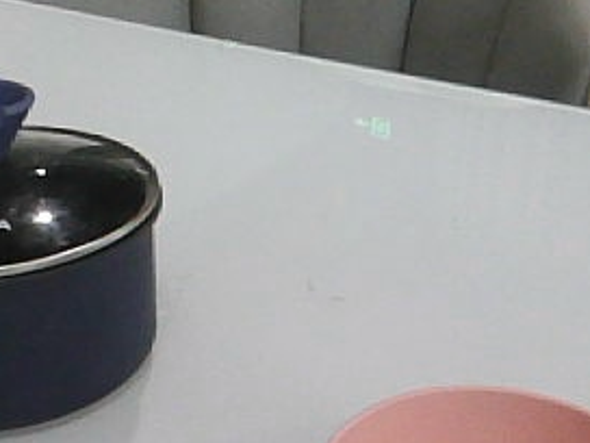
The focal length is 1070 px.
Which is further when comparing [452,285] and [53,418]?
[452,285]

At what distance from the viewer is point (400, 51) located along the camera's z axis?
4.296 feet

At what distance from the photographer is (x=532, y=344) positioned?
1.894 ft

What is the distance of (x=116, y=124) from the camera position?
2.823 feet

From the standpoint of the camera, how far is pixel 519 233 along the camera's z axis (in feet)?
2.300

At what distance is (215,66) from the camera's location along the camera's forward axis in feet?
3.289

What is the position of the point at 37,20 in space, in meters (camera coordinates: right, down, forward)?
(-0.269, -0.209, 1.122)

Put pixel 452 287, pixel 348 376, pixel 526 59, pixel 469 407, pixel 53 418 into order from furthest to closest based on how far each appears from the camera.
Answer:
pixel 526 59 → pixel 452 287 → pixel 348 376 → pixel 53 418 → pixel 469 407

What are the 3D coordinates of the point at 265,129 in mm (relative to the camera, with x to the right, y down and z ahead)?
(-24, -74, 862)

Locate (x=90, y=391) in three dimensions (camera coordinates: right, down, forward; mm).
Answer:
(-97, 81, 503)

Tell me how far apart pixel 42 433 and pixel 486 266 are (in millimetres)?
297

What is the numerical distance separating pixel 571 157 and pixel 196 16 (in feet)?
1.961

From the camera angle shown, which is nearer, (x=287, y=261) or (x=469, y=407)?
(x=469, y=407)

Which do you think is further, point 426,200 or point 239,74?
point 239,74

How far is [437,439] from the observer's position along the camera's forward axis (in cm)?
43.6

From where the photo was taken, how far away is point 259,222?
0.703 metres

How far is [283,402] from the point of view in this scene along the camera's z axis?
1.705 ft

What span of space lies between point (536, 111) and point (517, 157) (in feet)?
0.358

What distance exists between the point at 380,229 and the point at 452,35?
24.11 inches

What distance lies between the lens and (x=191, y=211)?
0.718 meters

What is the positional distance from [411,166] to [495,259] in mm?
154

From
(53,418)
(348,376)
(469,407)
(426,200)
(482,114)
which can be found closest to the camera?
(469,407)

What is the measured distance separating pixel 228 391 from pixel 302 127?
0.379 meters
